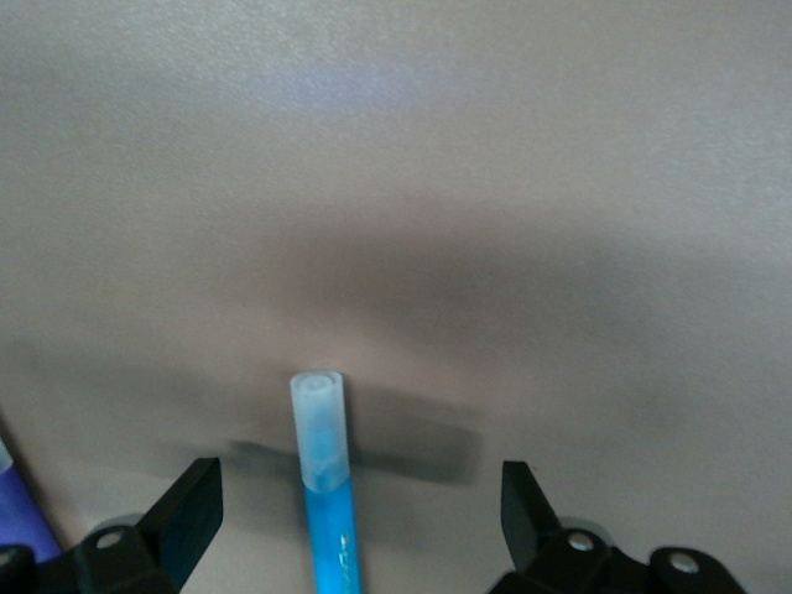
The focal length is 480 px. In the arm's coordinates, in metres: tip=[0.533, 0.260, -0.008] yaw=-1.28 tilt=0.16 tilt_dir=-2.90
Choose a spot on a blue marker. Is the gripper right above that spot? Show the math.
Blue marker: at (317, 392)
Going straight down, the gripper lands at: (367, 473)
Error right in the image ≈ -0.013 m
Error up in the image ≈ 0.035 m
Image right, in the arm's axes = (cos(yaw), sin(yaw)) = (cos(-1.28), sin(-1.28)) = (0.287, -0.958)
Image up, in the arm's axes = (-sin(yaw), cos(yaw)) = (0.958, 0.287)
Move = error right * image right + error up * image up = -0.013 * (0.287, -0.958) + 0.035 * (0.958, 0.287) = (0.030, 0.022) m
New position = tip + move = (0.533, 0.260) + (0.030, 0.022) = (0.563, 0.282) m
Length of the move = sqrt(0.030^2 + 0.022^2) = 0.037 m
Lined up (within 0.02 m)? 0.037 >= 0.02, so no
